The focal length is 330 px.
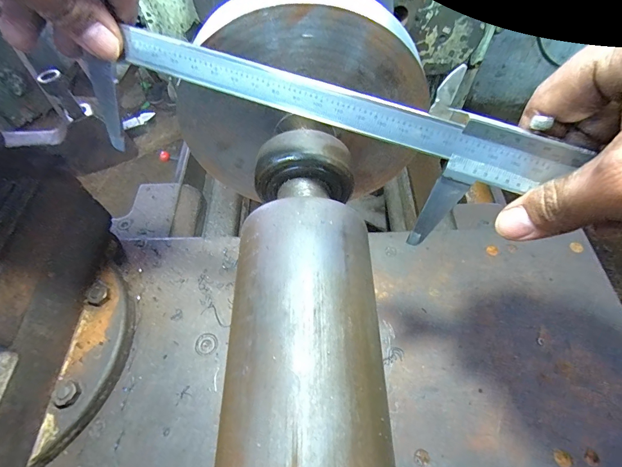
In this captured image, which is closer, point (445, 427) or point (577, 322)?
point (445, 427)

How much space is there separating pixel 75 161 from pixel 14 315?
112 millimetres

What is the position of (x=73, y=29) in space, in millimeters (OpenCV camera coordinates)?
(-101, -87, 143)

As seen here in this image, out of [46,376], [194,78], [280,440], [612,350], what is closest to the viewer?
[280,440]

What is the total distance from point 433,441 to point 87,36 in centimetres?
32.2

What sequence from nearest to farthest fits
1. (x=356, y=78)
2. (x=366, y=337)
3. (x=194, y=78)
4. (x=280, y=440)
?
(x=280, y=440) → (x=366, y=337) → (x=194, y=78) → (x=356, y=78)

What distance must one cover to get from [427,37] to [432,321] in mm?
417

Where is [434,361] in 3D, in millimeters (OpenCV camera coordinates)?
(102, 106, 276)

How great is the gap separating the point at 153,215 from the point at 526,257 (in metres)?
0.423

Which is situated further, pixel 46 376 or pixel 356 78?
pixel 46 376

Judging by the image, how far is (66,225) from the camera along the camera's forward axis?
27.0 cm

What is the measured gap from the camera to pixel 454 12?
46.8 centimetres

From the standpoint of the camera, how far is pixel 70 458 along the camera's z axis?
0.249m

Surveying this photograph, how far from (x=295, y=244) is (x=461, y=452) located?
21.7 centimetres

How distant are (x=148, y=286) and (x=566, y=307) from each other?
0.380 meters

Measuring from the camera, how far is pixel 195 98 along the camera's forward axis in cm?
20.4

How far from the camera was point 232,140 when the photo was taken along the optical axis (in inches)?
9.09

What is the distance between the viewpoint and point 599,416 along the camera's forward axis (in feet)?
0.823

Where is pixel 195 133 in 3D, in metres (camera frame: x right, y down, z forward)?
(-0.079, -0.068, 0.228)

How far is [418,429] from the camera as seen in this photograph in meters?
0.251

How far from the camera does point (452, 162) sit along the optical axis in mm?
150

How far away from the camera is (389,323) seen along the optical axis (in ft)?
0.955

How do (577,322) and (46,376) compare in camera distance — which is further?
(577,322)
